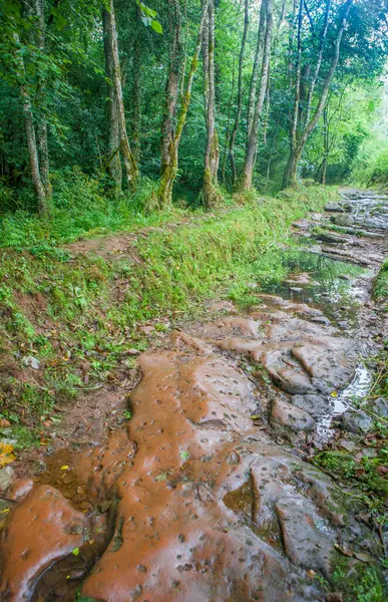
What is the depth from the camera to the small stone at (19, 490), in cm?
249.0
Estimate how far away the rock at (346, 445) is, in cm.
301.9
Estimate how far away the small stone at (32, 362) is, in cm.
342.2
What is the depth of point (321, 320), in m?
5.50
